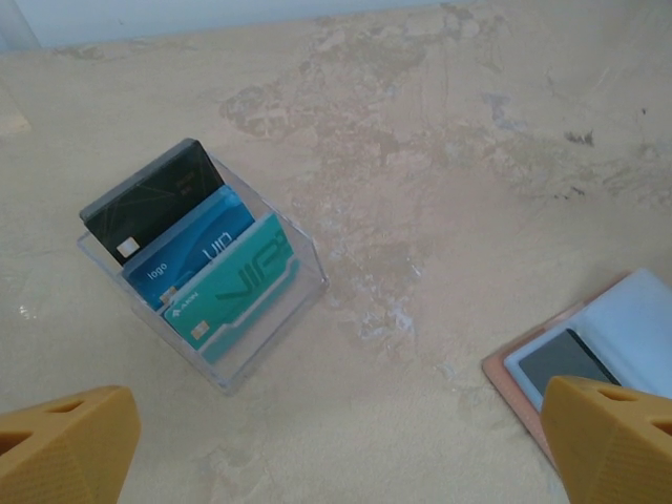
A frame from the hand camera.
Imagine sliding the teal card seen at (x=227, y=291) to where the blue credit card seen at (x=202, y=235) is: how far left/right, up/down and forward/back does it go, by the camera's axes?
1.7 cm to the left, 3.5 cm up, 0.3 cm forward
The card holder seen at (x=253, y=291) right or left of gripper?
left
